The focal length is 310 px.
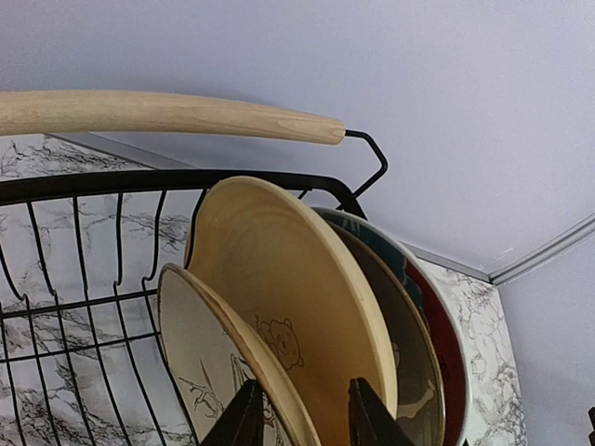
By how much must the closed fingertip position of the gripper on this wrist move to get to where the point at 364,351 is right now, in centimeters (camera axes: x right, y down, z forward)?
(2.0, -1.1, 0.8)

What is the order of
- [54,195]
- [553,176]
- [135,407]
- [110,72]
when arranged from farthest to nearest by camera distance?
[553,176]
[110,72]
[135,407]
[54,195]

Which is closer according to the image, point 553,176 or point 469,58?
point 469,58

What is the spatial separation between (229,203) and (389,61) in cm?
22.1

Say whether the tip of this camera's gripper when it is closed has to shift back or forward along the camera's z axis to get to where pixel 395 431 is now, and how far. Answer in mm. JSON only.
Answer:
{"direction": "back", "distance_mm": 33}

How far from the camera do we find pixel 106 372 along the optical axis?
0.21 meters

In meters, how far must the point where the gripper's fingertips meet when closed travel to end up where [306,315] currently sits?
0.04

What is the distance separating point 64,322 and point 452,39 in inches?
17.28

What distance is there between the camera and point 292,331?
0.14 meters

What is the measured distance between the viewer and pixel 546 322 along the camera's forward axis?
56.6cm

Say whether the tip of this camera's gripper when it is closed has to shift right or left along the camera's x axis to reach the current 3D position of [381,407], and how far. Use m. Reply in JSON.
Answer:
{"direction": "right", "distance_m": 0.019}

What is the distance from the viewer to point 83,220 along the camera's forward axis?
0.853 ft

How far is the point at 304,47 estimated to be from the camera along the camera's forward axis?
0.843ft

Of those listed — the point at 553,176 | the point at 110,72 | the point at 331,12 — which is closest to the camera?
the point at 331,12

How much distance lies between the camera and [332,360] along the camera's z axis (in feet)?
0.38

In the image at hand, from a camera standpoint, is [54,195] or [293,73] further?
[293,73]

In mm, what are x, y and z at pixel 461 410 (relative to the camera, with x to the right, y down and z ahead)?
(75, 85, 118)

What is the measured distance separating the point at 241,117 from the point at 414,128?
10.15 inches

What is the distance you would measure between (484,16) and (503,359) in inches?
25.14

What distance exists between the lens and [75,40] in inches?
8.50

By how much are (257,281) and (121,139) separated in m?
0.29

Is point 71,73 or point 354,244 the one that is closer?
point 354,244

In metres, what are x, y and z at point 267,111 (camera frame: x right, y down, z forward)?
(-0.019, -0.063, 0.158)

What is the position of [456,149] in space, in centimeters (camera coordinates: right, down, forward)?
(19.7, -10.4, 36.3)

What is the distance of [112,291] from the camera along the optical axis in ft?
0.81

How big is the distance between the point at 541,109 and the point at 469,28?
6.44 inches

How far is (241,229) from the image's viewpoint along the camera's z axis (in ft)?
0.54
